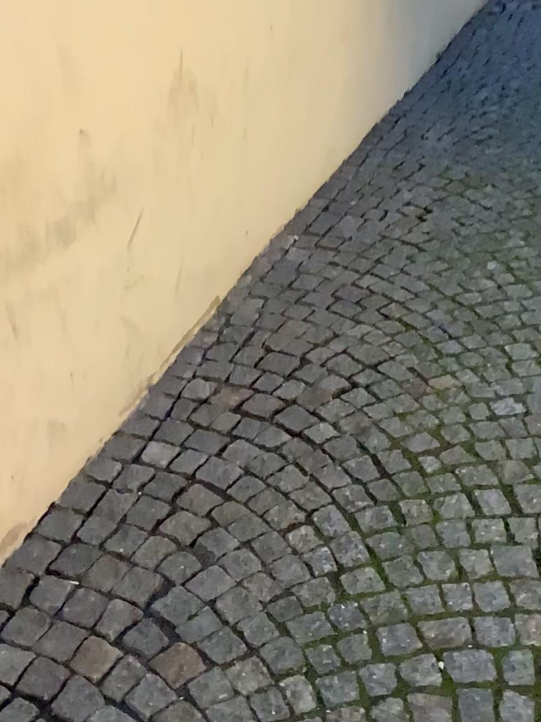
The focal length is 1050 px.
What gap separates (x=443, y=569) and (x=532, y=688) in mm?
235

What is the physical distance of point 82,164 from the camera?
170cm

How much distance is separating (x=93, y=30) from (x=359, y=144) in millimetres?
1639

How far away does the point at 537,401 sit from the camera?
1957 mm

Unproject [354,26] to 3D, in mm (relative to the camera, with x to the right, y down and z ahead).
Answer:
(251, -998, 3049)

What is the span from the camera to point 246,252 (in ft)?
8.13

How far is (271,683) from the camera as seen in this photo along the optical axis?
1392 millimetres

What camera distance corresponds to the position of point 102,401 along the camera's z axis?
6.13 feet

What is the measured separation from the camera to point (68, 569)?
1.59 m

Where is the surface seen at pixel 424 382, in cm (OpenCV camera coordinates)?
(30, 4, 203)

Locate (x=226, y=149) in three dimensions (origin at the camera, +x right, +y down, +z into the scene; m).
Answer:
(-0.10, -0.47, 2.28)

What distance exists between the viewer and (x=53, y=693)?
54.6 inches

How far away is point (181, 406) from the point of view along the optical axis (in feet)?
6.48

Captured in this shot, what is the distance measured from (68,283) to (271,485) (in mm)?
470

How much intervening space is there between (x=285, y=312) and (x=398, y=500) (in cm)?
69

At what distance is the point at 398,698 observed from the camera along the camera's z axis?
137 centimetres
